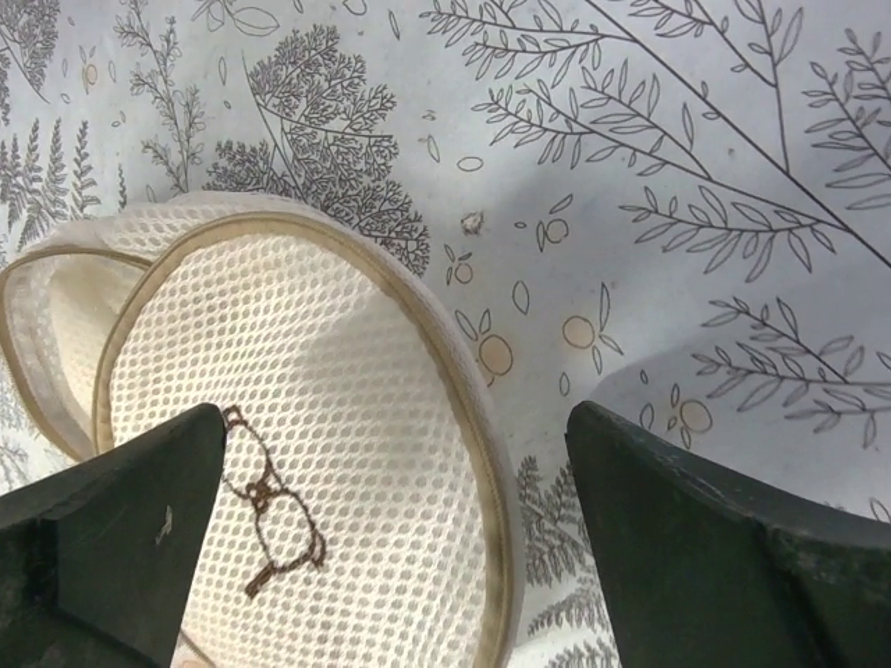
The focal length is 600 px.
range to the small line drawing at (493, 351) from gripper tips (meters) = 0.04
